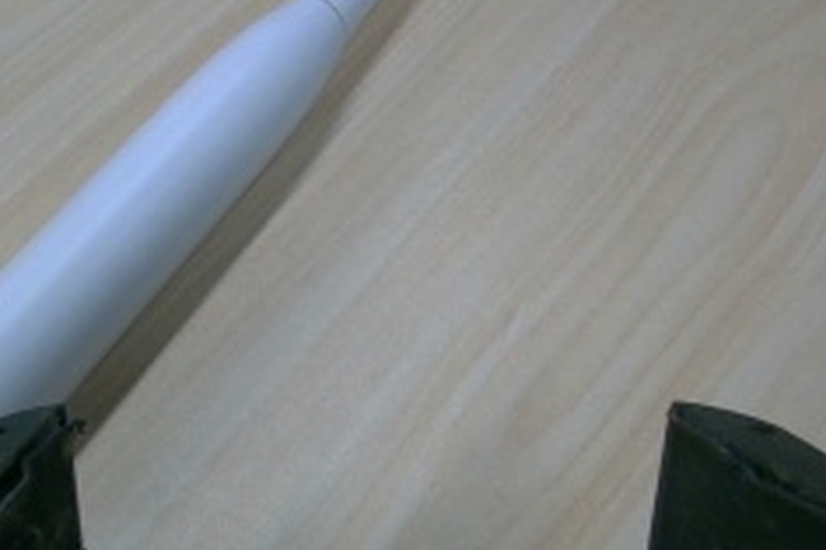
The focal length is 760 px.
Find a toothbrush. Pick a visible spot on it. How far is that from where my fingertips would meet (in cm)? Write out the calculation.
Where the fingertips would meet: pixel (372, 439), depth ≈ 11.4 cm
Toothbrush: pixel (110, 253), depth ≈ 14.4 cm
Forward = object depth - fingertip depth = 14.4 - 11.4 = 3.0 cm
Right of the fingertips ≈ -4.7 cm
Down from the fingertips ≈ -3.3 cm
Straight-line distance = √(forward² + right² + down²) = √(3.0² + (-4.7)² + (-3.3)²) = 6.5 cm
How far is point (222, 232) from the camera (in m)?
0.169
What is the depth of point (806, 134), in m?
0.168
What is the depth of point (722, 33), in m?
0.183
